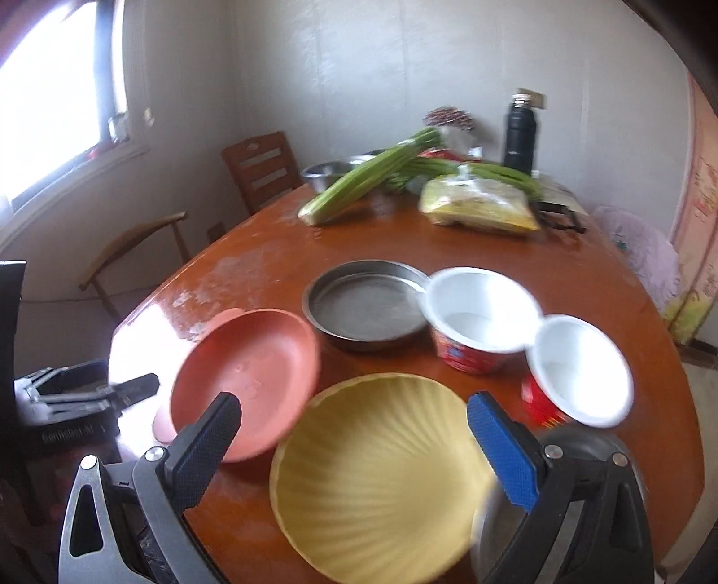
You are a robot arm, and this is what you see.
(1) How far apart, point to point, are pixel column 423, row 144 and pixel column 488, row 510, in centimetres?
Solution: 65.0
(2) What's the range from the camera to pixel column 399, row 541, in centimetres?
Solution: 12.8
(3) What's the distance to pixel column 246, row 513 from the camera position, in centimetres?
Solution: 14.6
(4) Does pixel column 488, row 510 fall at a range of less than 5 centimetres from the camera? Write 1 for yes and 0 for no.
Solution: 0
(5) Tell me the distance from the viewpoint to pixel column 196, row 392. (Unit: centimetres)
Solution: 21.3
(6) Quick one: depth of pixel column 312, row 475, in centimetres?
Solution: 16.2
